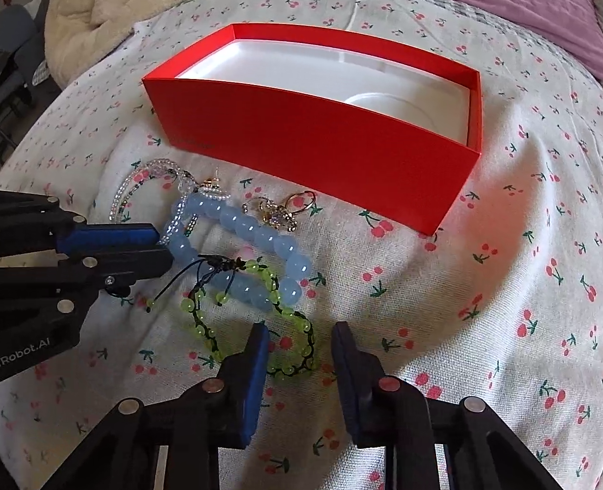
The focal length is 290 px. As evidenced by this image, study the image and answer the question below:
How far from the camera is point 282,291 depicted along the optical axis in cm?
12.5

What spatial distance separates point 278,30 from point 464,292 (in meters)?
0.20

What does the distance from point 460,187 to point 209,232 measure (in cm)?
12.0

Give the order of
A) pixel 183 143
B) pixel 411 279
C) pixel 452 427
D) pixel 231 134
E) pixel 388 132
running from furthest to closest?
pixel 183 143 → pixel 231 134 → pixel 411 279 → pixel 388 132 → pixel 452 427

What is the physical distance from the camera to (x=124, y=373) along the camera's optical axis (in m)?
0.10

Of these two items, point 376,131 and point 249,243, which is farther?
point 249,243

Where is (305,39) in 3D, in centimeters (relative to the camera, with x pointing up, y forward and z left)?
(14.2, 16.0, -0.3)

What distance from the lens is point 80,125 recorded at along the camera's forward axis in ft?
0.72

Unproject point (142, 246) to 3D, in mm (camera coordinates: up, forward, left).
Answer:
(0, 124, 78)

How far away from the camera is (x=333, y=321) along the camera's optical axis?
0.12 m

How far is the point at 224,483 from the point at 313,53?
242 millimetres

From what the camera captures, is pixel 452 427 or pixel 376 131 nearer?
pixel 452 427

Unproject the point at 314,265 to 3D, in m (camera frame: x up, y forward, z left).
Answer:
(-0.009, 0.130, -0.006)

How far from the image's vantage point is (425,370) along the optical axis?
0.10 meters

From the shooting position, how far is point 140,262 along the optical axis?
0.12 meters

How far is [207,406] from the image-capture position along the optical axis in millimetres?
66

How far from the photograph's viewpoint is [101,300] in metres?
0.12

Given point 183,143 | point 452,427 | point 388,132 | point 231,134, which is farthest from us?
point 183,143

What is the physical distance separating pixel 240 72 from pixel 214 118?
0.169 ft

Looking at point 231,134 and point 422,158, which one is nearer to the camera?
point 422,158

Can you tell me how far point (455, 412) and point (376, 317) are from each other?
5.6cm

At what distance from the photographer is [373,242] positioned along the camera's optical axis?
5.19 inches

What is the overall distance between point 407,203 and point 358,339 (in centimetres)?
6.5
